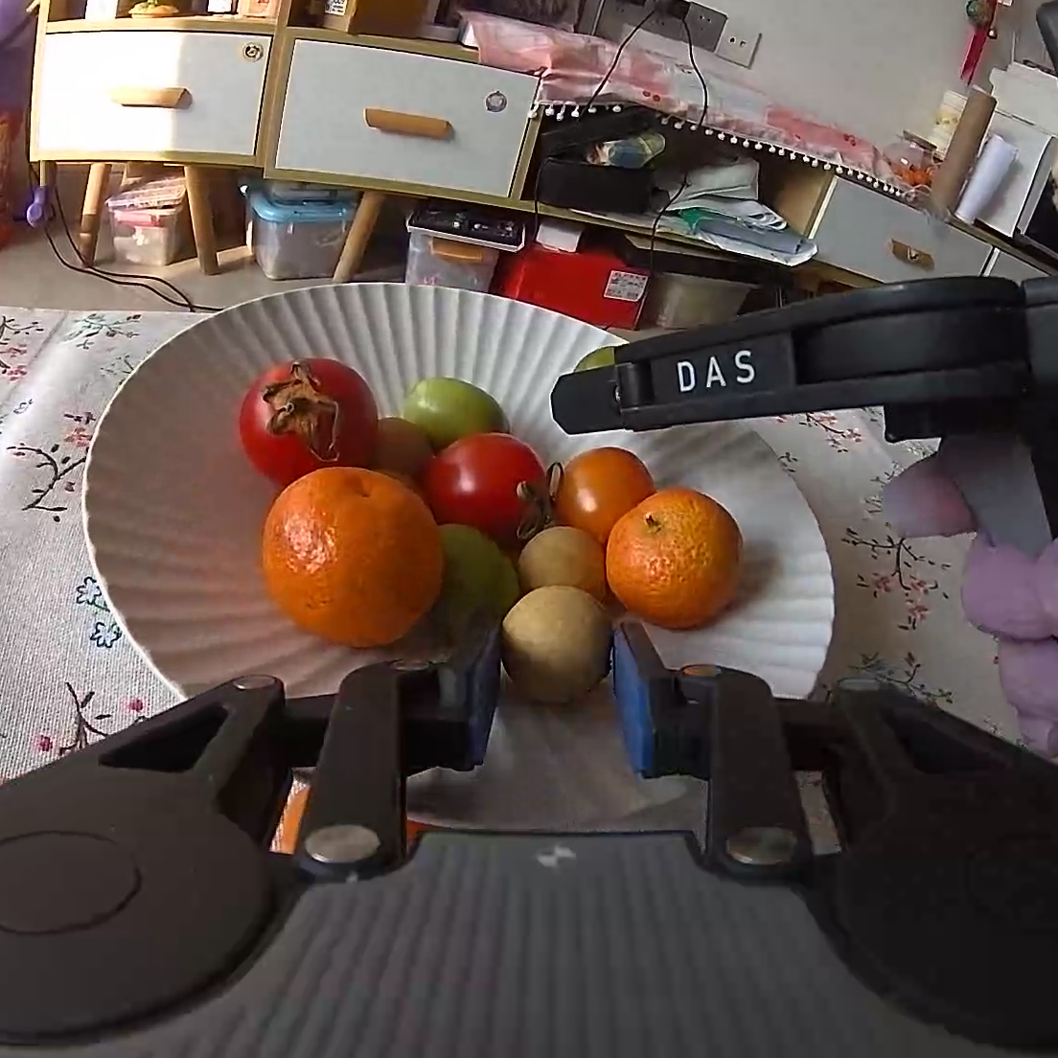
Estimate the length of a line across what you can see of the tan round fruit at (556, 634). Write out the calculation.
Physical size ≈ 2.5 cm
Endpoints: (556, 586), (556, 702)
Size in pixels = 702 − 586 = 116 px
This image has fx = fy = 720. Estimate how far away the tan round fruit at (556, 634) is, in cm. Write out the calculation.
Distance from the camera = focal length × physical size / size in pixels = 720 × 2.5 / 116 = 15.5 cm
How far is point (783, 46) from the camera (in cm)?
119.5
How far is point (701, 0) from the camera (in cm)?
112.1
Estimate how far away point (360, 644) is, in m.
0.154
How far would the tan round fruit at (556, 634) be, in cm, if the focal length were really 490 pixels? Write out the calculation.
Distance from the camera = focal length × physical size / size in pixels = 490 × 2.5 / 116 = 10.6 cm
